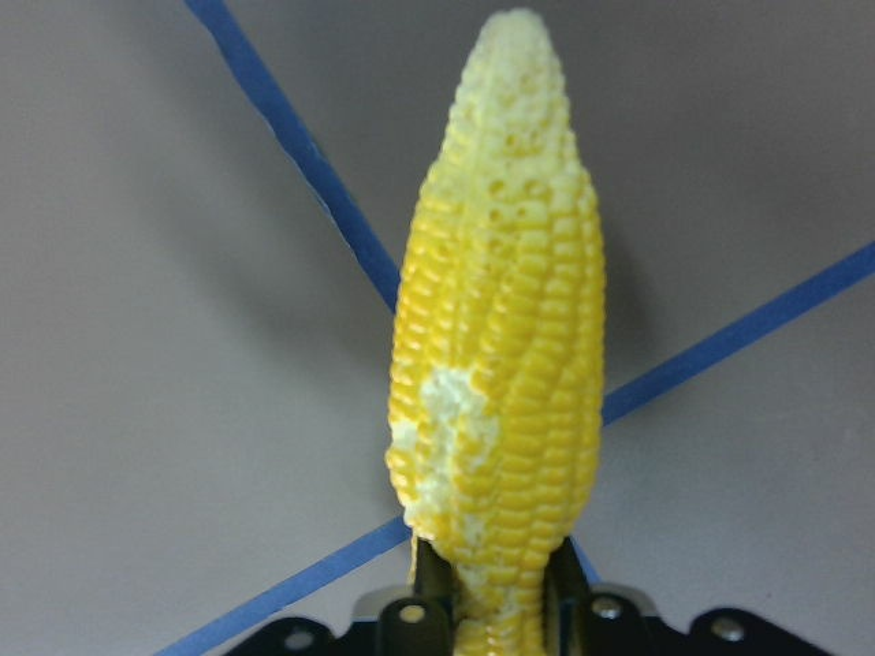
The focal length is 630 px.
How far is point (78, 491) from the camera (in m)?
0.242
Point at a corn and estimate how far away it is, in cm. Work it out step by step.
Position in the image: (496, 354)
Edges: (395, 326), (602, 339)
Apparent span = √((602 - 395)² + (339 - 326)²) = 207 px
Physical span ≈ 4.4 cm
Depth = focal length × physical span / apparent span = 630 × 4.4 / 207 = 13.4 cm
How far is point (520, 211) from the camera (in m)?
0.120
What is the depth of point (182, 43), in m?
0.202
